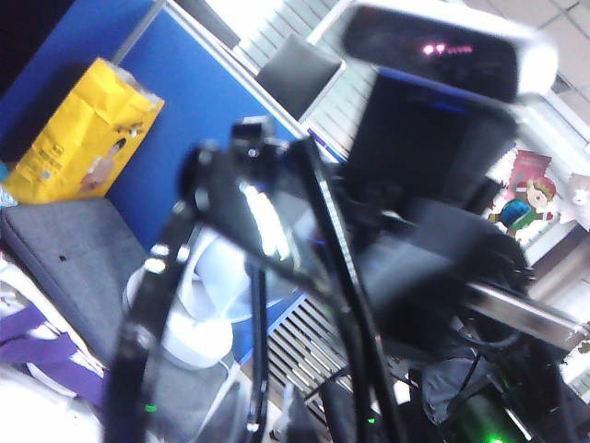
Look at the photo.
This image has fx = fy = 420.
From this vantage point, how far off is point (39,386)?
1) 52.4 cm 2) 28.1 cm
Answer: 1
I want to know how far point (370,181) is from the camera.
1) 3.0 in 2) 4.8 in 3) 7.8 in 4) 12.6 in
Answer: 3
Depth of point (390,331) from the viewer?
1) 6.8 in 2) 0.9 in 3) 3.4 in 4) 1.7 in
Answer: 1
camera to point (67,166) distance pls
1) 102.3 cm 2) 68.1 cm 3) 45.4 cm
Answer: 2
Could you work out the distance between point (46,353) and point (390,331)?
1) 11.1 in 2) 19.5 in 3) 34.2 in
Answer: 2
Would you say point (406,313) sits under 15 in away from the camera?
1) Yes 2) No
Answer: 1
